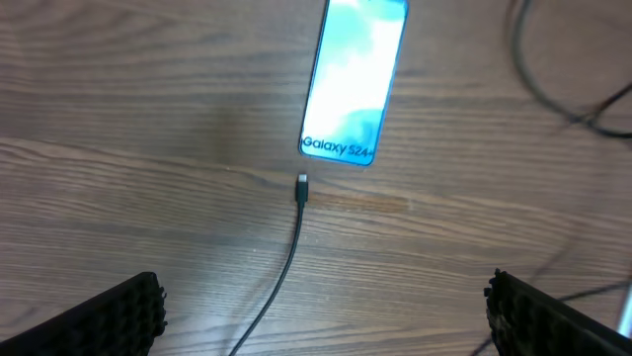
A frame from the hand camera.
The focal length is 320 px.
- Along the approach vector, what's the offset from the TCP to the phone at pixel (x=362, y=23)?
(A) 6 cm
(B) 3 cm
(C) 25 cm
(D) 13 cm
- C
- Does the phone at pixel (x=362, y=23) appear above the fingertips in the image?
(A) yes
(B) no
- A
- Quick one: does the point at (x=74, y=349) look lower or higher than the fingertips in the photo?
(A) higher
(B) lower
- B
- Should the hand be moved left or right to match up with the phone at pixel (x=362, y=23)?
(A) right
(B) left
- A
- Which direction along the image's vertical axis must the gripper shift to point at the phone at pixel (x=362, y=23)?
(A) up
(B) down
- A
